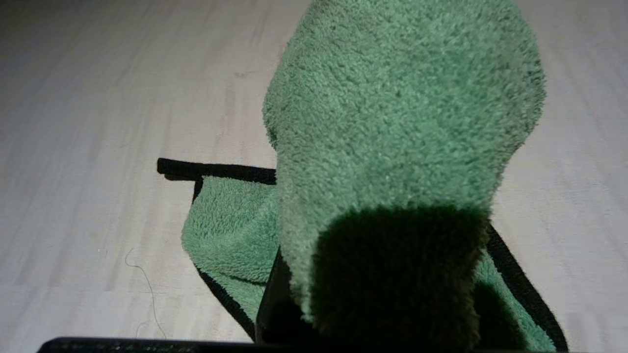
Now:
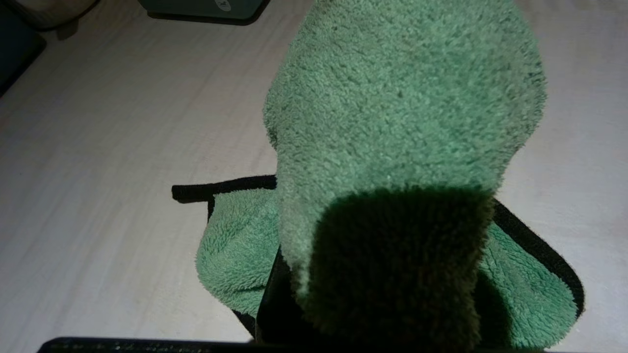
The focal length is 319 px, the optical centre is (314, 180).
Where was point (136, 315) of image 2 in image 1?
[32, 211]
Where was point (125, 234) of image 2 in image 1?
[18, 161]
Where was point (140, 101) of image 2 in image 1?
[25, 65]
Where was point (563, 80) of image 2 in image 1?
out of view
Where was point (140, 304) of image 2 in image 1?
[35, 203]
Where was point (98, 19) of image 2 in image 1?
out of view
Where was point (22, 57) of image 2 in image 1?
out of view
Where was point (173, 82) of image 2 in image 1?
[56, 45]
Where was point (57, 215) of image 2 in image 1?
out of view
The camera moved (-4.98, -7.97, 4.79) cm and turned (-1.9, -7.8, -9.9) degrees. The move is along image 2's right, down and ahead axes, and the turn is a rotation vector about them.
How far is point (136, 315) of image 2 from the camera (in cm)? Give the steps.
Same point in image 1: (32, 211)
Lens distortion: small
Without the rotation = (32, 211) rotated by (1.9, 7.8, 9.9) degrees = (101, 157)
Parallax in y = 157 - 315 = -158 px
Pixels from centre = 157 - 180 = -23 px
Depth = (focal length × move down - pixels from centre × move ahead) / parallax = (319 × (-7.97) - (-23) × 4.79) / (-158) = (-2542.43 - (-110.17)) / (-158) = -2432.26 / (-158) = 15.4 cm
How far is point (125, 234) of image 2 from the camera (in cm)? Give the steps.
Same point in image 1: (18, 161)
Lens distortion: small
Without the rotation = (18, 161) rotated by (1.9, 7.8, 9.9) degrees = (96, 111)
Parallax in y = 111 - 234 = -123 px
Pixels from centre = 111 - 180 = -69 px
Depth = (focal length × move down - pixels from centre × move ahead) / parallax = (319 × (-7.97) - (-69) × 4.79) / (-123) = (-2542.43 - (-330.51)) / (-123) = -2211.92 / (-123) = 18.0 cm
